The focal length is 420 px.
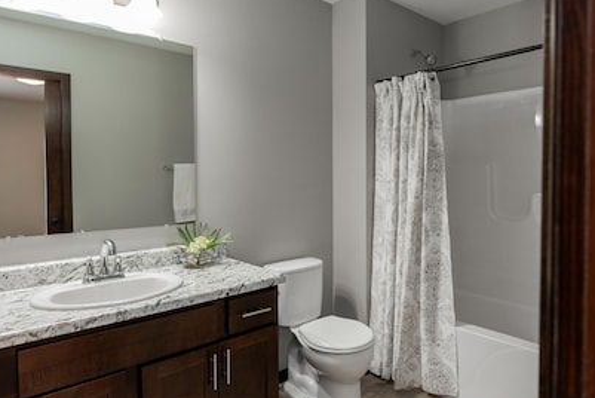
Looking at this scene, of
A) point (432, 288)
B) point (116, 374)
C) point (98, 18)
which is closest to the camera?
point (116, 374)

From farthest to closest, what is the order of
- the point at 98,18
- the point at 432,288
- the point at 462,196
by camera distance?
the point at 462,196, the point at 432,288, the point at 98,18

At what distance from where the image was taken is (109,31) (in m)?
2.08

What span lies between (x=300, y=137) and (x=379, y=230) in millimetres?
802

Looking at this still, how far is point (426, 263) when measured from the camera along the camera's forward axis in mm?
2469

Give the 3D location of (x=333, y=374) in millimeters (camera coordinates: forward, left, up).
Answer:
(2134, -193, -891)

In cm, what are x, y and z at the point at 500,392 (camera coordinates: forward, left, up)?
(212, -108, -102)

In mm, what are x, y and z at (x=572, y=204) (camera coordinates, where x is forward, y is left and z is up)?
(504, -356, -7)

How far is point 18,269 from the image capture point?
184cm

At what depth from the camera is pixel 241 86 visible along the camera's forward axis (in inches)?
97.7

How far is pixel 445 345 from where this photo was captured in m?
2.40

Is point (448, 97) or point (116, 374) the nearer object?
point (116, 374)

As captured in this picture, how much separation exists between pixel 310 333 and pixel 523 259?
4.93 feet

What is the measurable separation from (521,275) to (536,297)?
0.55 ft

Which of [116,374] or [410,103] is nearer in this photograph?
[116,374]

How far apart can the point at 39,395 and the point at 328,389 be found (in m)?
1.31

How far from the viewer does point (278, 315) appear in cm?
222

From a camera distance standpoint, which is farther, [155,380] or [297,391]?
[297,391]

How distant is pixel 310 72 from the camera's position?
2789 mm

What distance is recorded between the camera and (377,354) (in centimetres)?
267

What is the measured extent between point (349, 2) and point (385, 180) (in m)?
1.23

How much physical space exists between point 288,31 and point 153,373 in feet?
6.75

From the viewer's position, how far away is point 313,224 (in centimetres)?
285
